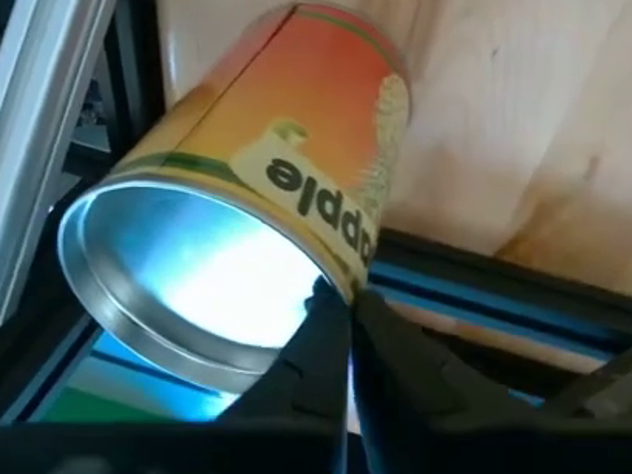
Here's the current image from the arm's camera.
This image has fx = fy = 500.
Quick sanity check: point (210,133) more than 13 centimetres out from the camera? Yes or no?
=> no
What is the distance between the camera and the table-edge rail at (495,295)?
=> 19.1 centimetres or so.
Guess how far point (536,42) is from the lens.
=> Around 14.1 centimetres.
Which is farther out, point (618,215) or point (155,308)?
=> Point (618,215) is further away.
Give the depth of point (442,96) relative to the camera.
=> 15.9 centimetres, roughly.
Say the depth of point (365,67).
=> Roughly 13.2 centimetres from the viewpoint.
Estimate the distance between the camera and point (544,255).
=> Around 19.0 centimetres.
Roughly how far is the table-edge rail at (495,295) from point (536,42) in the actual scene?
=> Around 9.2 centimetres, point to point.
